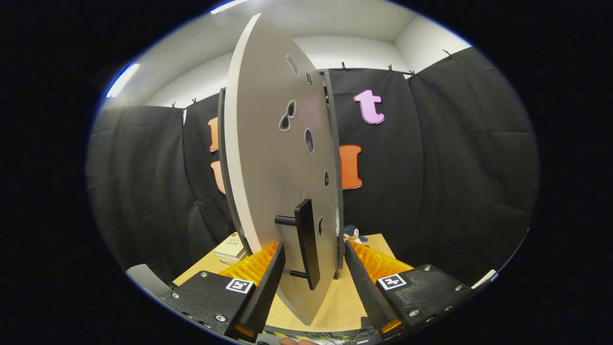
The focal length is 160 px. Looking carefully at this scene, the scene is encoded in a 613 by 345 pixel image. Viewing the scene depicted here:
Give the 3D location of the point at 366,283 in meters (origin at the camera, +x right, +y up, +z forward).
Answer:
(0.036, -0.077, 0.074)

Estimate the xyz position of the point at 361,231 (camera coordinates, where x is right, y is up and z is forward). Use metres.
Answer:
(0.336, -0.395, 0.942)

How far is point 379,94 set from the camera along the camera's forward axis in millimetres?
786

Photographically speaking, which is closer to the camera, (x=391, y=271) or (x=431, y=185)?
(x=391, y=271)

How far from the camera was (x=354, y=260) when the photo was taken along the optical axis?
10.9 cm

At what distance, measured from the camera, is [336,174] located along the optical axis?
1.423 feet

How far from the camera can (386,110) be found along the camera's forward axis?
80.1 cm

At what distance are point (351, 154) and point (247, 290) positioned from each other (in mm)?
884

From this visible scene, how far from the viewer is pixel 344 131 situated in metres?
0.856

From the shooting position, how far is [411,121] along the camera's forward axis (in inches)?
31.04

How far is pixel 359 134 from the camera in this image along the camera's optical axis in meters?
0.848

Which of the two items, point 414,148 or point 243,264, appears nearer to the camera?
point 243,264

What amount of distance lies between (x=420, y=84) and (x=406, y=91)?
0.169m

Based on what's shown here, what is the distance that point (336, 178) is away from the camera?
435mm

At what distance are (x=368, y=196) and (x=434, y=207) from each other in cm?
50.1

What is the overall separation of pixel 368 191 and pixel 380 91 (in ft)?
2.421

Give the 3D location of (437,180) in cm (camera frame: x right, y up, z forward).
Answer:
(81.4, -1.1, 76.0)

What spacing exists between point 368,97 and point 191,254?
1832 mm

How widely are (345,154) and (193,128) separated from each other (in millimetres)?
1223

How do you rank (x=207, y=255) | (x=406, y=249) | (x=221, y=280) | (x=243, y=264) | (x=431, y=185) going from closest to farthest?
(x=221, y=280) < (x=243, y=264) < (x=207, y=255) < (x=431, y=185) < (x=406, y=249)

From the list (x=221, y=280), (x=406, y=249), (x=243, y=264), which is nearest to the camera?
(x=221, y=280)

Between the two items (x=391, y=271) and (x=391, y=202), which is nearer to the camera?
(x=391, y=271)

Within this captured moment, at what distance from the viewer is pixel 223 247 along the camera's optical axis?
682 millimetres
